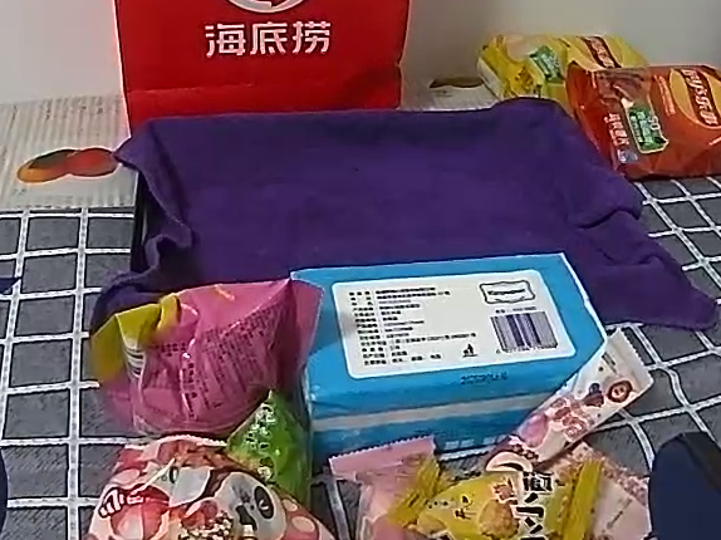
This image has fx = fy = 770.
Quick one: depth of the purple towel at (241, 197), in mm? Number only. 551
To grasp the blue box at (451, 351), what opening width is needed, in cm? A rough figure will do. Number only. 10
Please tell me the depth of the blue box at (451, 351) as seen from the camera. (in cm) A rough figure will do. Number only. 36
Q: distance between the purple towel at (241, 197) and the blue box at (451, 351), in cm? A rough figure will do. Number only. 24
